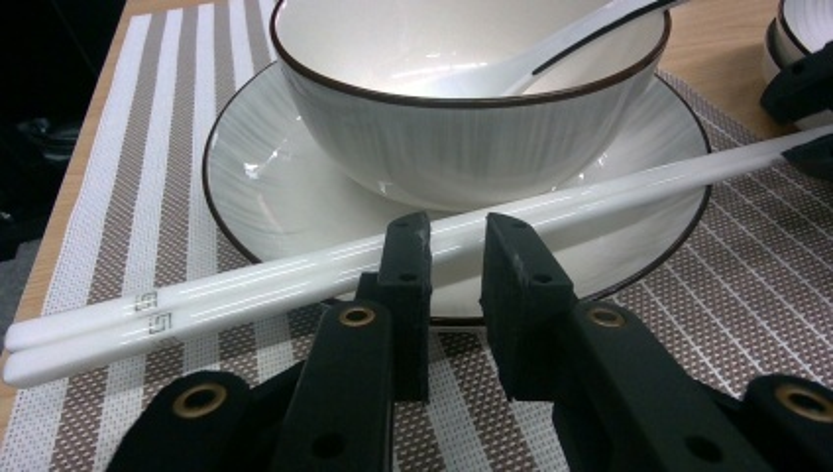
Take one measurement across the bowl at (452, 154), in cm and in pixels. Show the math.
True size ≈ 8.7 cm
Edge pixels: (297, 105), (631, 105)
Apparent size = 631 − 297 = 334 px
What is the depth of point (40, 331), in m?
0.094
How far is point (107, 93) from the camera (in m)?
0.246
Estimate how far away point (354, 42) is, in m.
0.158
